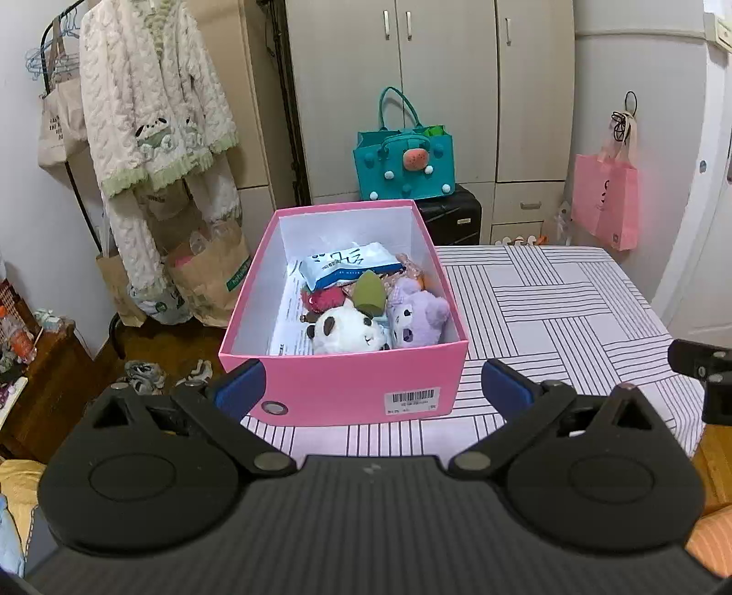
Question: Estimate the offset from the camera to the white-blue pack in cm, expressed along x right, y down, z forward.
Answer: -2.5, -2.1, 42.3

